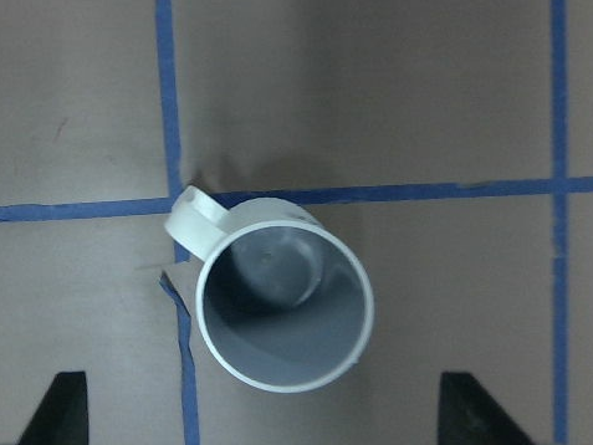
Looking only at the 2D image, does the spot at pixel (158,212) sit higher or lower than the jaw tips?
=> Higher
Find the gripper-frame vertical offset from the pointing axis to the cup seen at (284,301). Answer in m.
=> 0.045 down
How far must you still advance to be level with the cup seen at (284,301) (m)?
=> 0.206
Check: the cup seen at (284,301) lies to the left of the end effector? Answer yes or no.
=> No
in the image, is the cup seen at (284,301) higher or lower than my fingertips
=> Higher
